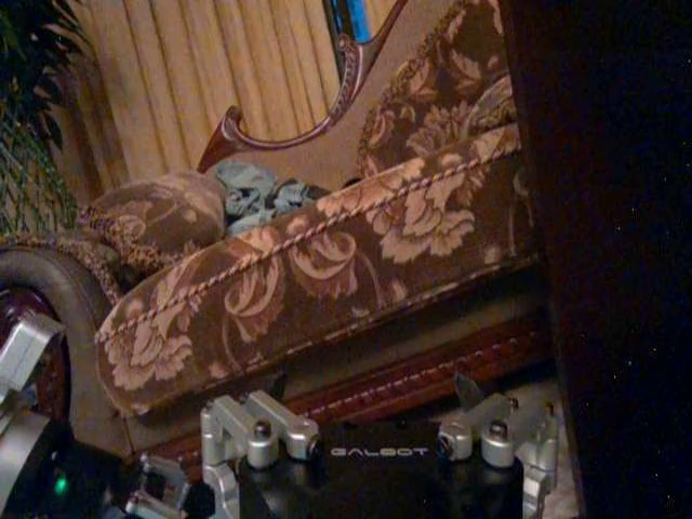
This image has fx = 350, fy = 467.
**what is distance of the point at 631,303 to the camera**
Estimated at 38 centimeters.

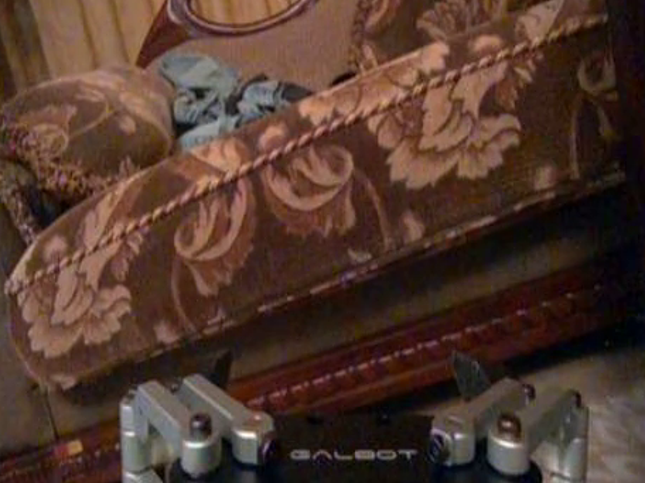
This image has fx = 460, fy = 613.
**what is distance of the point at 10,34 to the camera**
Estimated at 227 centimeters.

